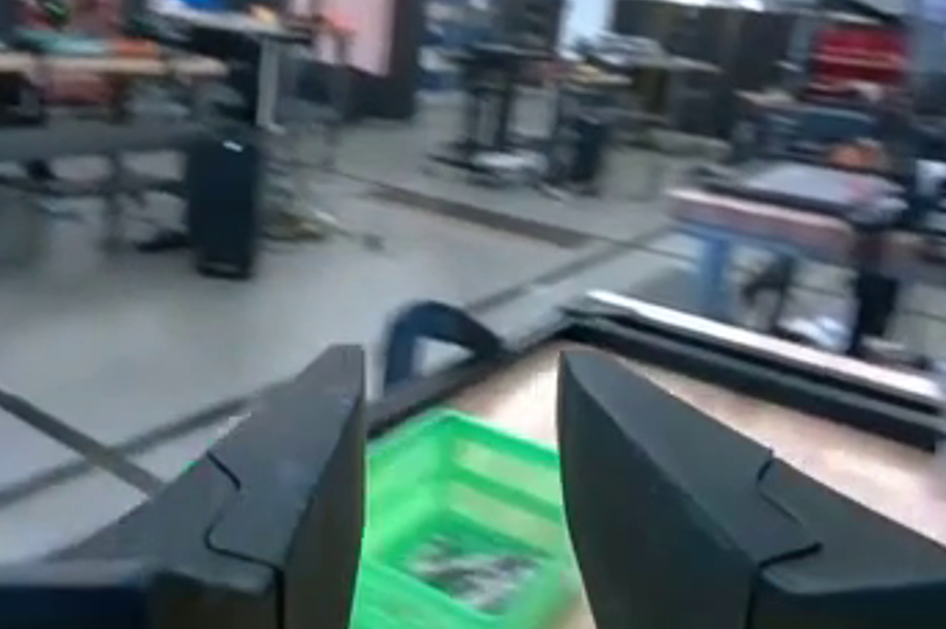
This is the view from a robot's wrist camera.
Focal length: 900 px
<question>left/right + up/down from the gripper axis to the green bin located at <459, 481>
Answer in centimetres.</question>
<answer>2.7 cm right; 23.9 cm down</answer>
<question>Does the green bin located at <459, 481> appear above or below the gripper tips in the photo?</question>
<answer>below</answer>
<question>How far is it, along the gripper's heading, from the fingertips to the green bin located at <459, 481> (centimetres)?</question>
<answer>31.9 cm</answer>
